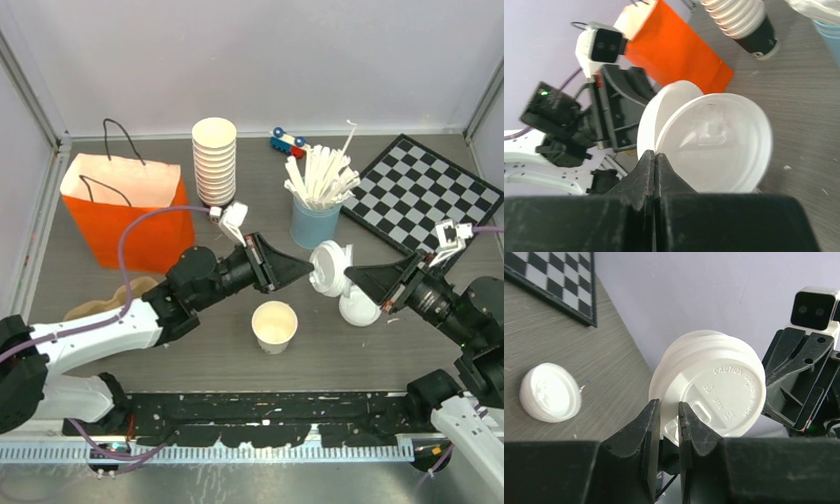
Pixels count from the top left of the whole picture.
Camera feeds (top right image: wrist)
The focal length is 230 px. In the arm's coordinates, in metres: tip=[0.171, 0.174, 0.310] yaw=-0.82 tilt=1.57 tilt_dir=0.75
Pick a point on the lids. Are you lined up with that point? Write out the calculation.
Lids: pixel (718, 142)
Where the gripper would land if lowered straight down: (816, 237)
Error right in the picture ≈ 0.026 m, after correcting for the viewing angle (in raw pixels, the point is left of the landing spot)
Error up in the picture ≈ 0.016 m
Picture right, in the arm's axes = (cos(yaw), sin(yaw)) = (cos(-0.82), sin(-0.82)) = (0.682, -0.731)
Picture up, in the arm's axes = (-sin(yaw), cos(yaw)) = (0.731, 0.682)
Move = error right × picture right + error up × picture up = 0.026 × (0.682, -0.731) + 0.016 × (0.731, 0.682) = (0.029, -0.008) m
New position = tip + move = (0.171, 0.174) + (0.029, -0.008) = (0.200, 0.166) m
Length of the move = √(0.029² + (-0.008)²) = 0.030 m
Lined up (within 0.02 m)? 0.030 ≥ 0.02, so no
